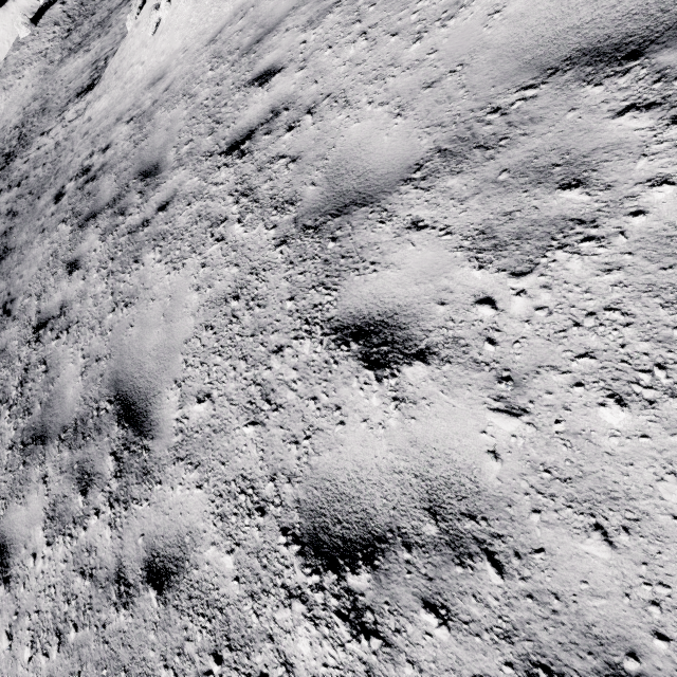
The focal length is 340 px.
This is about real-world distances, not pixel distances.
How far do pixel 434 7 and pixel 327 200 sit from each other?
1.87 meters

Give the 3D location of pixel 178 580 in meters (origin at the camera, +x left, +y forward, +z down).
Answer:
(0.99, 2.08, 1.49)

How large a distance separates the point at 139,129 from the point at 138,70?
15.3ft

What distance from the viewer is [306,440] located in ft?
6.38

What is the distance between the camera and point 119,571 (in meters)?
2.38

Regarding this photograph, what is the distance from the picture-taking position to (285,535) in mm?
1808

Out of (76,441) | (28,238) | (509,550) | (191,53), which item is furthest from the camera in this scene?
(28,238)

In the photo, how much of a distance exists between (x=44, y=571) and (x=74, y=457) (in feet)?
2.96

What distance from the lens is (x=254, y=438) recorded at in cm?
215

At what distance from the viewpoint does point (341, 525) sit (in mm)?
1668

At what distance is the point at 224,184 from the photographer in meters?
3.70

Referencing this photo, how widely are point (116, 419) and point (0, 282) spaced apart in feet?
24.3

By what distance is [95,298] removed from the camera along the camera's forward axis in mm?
4461

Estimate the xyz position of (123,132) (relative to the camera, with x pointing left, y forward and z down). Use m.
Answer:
(4.74, 7.45, -4.53)

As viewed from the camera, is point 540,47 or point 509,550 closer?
point 509,550

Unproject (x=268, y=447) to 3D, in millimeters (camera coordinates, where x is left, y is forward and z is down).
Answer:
(430, 2068, 669)

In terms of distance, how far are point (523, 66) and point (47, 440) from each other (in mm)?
5285

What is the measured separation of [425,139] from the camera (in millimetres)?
2291

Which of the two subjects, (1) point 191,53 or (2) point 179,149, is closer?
(2) point 179,149

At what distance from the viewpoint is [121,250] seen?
4672 mm

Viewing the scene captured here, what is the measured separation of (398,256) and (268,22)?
5.05 metres

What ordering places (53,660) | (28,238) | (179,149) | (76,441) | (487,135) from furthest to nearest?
1. (28,238)
2. (179,149)
3. (76,441)
4. (53,660)
5. (487,135)

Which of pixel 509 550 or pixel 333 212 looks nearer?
pixel 509 550
